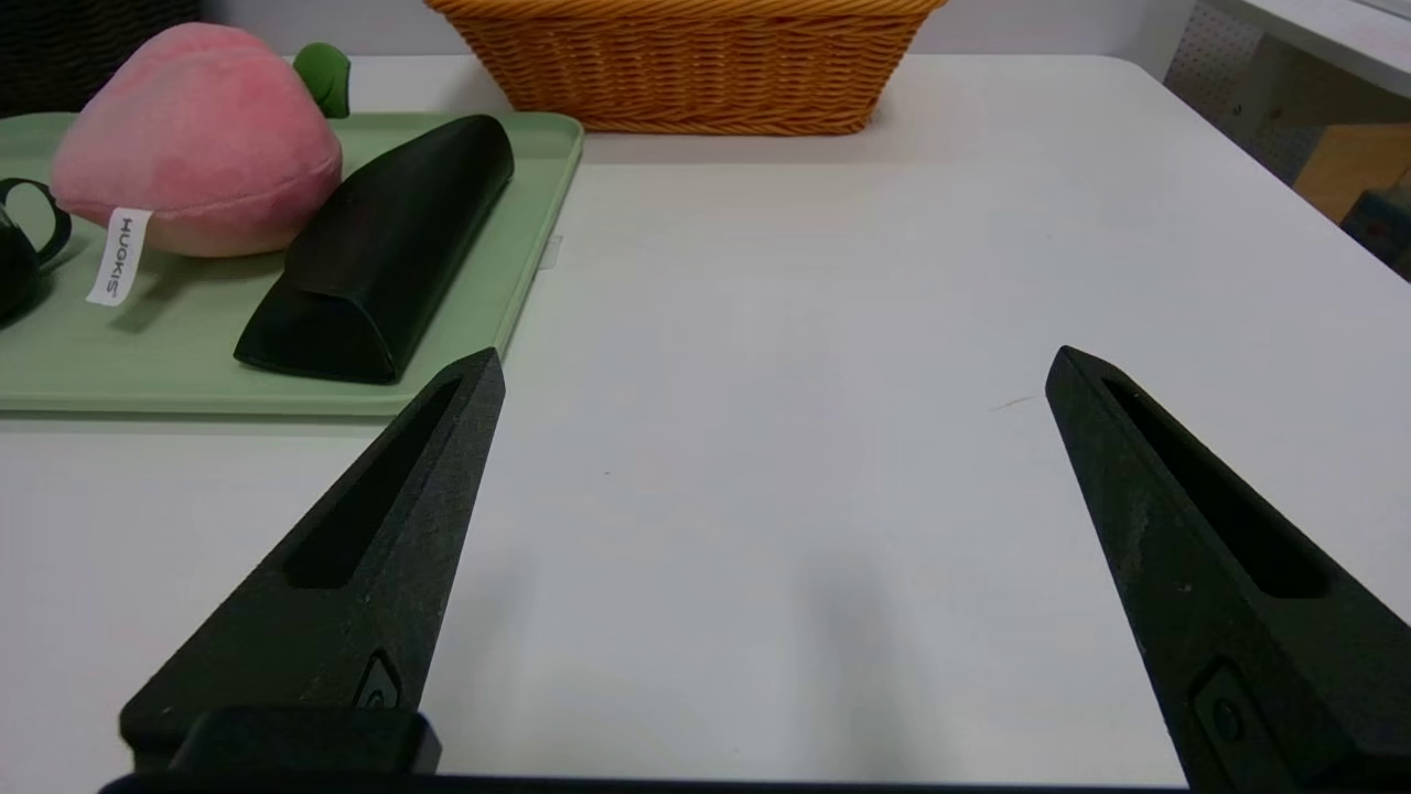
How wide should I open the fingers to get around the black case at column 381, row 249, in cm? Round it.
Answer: I'd say 7 centimetres.
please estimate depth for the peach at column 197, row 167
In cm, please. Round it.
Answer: Roughly 28 centimetres from the viewpoint.
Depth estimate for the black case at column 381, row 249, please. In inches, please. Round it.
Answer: Roughly 11 inches from the viewpoint.
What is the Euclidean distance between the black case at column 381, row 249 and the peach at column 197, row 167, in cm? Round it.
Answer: It's about 8 centimetres.
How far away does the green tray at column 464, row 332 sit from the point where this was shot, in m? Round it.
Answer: 0.30 metres or so.
